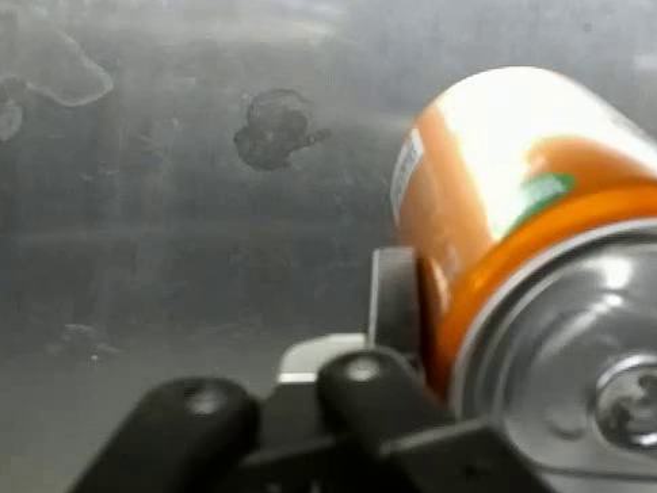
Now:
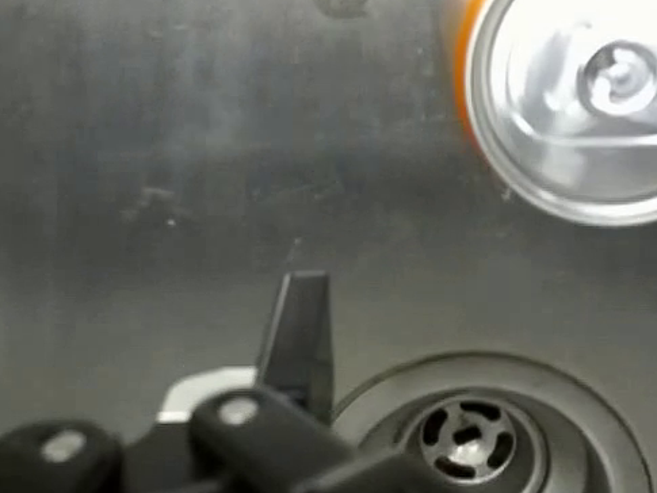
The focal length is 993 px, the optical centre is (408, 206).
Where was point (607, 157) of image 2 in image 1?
moved
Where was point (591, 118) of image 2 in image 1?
moved
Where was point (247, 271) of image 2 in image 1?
hidden
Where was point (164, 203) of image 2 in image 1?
[87, 339]
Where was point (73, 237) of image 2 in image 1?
out of view
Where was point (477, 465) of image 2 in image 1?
out of view
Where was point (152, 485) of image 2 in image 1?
on the gripper
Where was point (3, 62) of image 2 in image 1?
out of view
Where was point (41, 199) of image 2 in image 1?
out of view
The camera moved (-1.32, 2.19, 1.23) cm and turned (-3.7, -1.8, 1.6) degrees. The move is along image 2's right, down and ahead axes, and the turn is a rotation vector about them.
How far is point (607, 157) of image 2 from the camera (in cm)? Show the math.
Match in image 1: it moved, so can't triangulate
Depth by eye: about 17.0 cm
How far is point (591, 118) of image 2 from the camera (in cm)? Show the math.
Match in image 1: it moved, so can't triangulate
Depth by eye: about 16.8 cm
